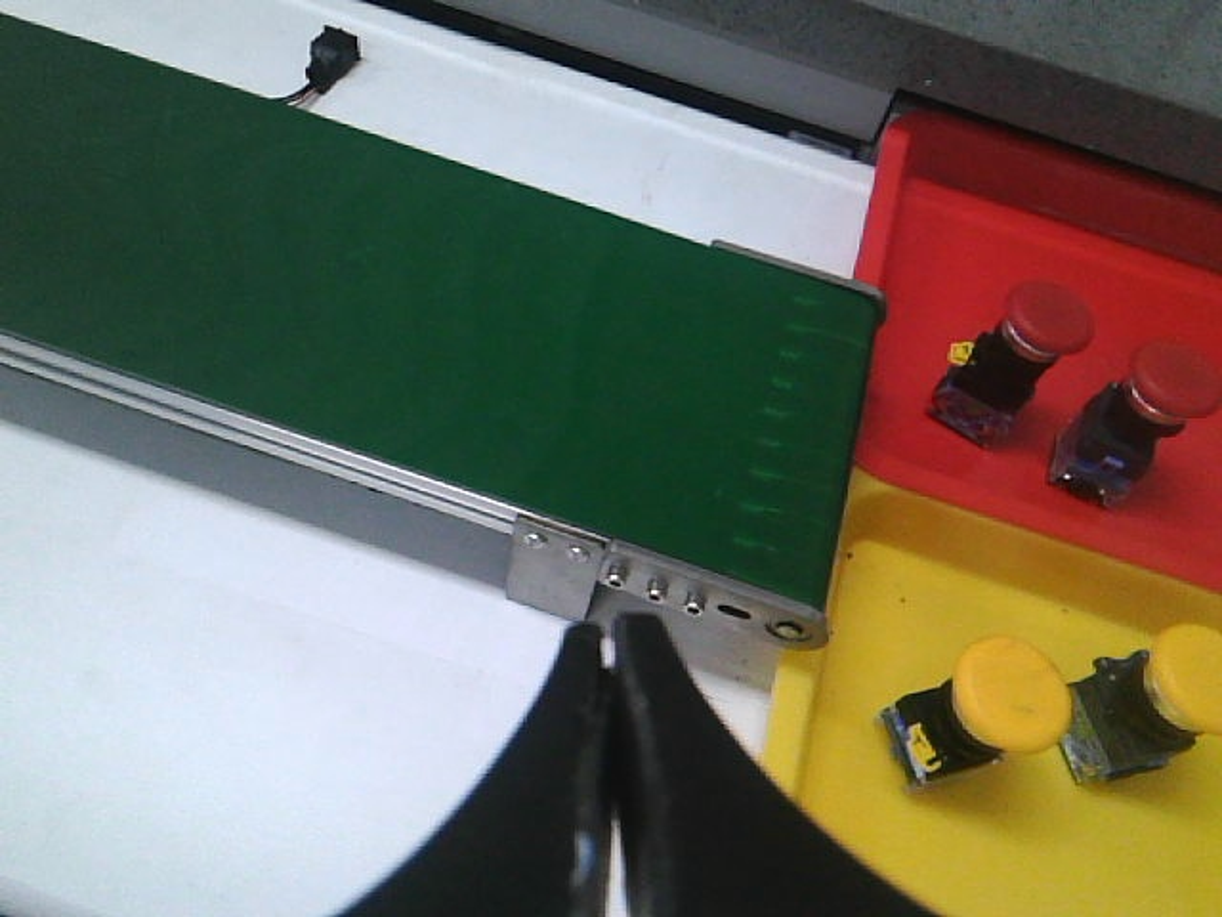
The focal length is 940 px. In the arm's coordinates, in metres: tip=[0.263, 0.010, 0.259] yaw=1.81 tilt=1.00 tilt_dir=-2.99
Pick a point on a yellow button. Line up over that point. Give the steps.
Yellow button: pixel (1007, 688)
Where the gripper would land: below the image
Error right in the image ≈ 0.142 m
Error up in the image ≈ 0.069 m
Image right, in the arm's axes = (cos(yaw), sin(yaw)) = (cos(1.81), sin(1.81)) = (-0.237, 0.972)
Image up, in the arm's axes = (-sin(yaw), cos(yaw)) = (-0.972, -0.237)
Move = error right · image right + error up · image up = 0.142 · (-0.237, 0.972) + 0.069 · (-0.972, -0.237) = (-0.101, 0.122) m
New position = tip + move = (0.263, 0.010) + (-0.101, 0.122) = (0.162, 0.132) m
Length of the move = √((-0.101)² + 0.122²) = 0.158 m
Lined up to begin with (within 0.02 m)? 0.158 ≥ 0.02, so no
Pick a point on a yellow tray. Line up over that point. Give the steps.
Yellow tray: pixel (1012, 839)
Where the gripper would land: below the image
Error right in the image ≈ 0.174 m
Error up in the image ≈ 0.043 m
Image right, in the arm's axes = (cos(yaw), sin(yaw)) = (cos(1.81), sin(1.81)) = (-0.237, 0.972)
Image up, in the arm's axes = (-sin(yaw), cos(yaw)) = (-0.972, -0.237)
Move = error right · image right + error up · image up = 0.174 · (-0.237, 0.972) + 0.043 · (-0.972, -0.237) = (-0.083, 0.159) m
New position = tip + move = (0.263, 0.010) + (-0.083, 0.159) = (0.180, 0.169) m
Length of the move = √((-0.083)² + 0.159²) = 0.179 m
Lined up to begin with (within 0.02 m)? 0.179 ≥ 0.02, so no
